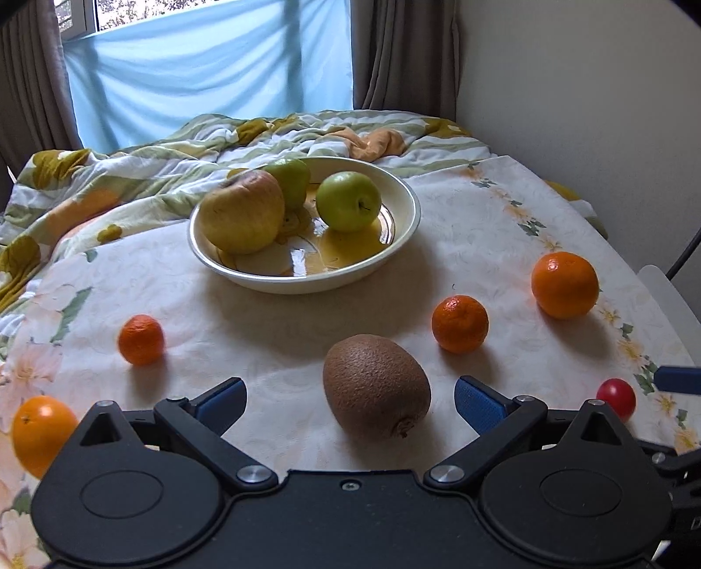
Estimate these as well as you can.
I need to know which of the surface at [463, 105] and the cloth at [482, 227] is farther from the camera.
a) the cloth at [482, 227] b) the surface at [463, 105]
b
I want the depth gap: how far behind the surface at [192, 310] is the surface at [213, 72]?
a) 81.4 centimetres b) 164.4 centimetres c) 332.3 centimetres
a
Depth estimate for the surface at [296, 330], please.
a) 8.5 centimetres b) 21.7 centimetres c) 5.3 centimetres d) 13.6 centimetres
b
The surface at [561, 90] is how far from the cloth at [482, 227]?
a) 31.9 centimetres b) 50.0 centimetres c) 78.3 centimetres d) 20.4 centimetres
c
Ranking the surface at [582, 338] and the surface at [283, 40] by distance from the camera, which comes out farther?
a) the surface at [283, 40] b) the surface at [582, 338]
a
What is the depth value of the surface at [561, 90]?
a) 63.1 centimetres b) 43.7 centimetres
a
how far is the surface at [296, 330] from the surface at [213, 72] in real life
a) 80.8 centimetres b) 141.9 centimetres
b
